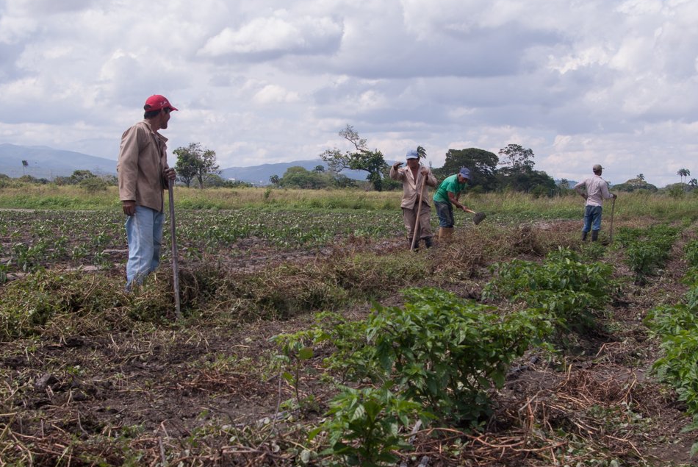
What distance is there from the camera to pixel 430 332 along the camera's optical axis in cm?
320

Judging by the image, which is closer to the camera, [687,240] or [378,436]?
[378,436]

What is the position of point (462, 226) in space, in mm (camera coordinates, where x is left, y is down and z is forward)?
(-3227, -208, 18044)

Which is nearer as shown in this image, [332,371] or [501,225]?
[332,371]

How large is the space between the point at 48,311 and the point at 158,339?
3.42 feet

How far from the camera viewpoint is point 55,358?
4.76 metres

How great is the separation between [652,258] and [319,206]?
76.5 ft

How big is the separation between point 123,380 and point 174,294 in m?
1.80

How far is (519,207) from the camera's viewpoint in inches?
1125

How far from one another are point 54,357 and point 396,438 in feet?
10.5

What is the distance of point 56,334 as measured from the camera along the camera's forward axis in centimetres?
532

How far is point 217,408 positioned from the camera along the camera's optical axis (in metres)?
4.01

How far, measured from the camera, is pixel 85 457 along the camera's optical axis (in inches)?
116

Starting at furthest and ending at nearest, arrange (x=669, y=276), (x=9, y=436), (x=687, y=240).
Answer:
(x=687, y=240), (x=669, y=276), (x=9, y=436)

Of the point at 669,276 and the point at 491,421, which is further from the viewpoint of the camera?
the point at 669,276

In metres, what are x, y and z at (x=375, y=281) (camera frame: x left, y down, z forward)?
(-0.33, 0.59, 7.90)

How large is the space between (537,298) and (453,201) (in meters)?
5.76

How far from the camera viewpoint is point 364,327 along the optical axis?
346 centimetres

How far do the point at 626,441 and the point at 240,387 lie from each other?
96.4 inches

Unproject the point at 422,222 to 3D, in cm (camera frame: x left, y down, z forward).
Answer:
(-121, -18, 1052)

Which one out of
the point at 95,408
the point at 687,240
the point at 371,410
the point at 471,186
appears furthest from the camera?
the point at 471,186

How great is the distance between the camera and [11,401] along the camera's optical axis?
3.66 metres

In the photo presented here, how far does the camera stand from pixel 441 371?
328cm
